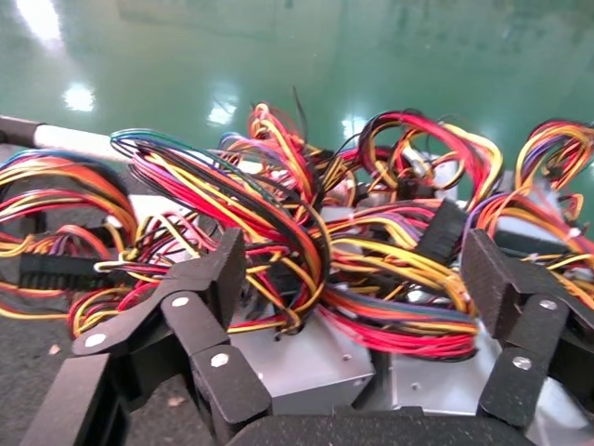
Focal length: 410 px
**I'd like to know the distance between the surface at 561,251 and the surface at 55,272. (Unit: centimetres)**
~33.9 cm

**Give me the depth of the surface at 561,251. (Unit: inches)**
~11.1 in

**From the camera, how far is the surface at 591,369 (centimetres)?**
~9.3 cm

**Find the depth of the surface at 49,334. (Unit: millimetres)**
~413 mm

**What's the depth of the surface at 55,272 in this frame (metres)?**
~0.249 m

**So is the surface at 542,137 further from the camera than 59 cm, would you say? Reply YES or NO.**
NO

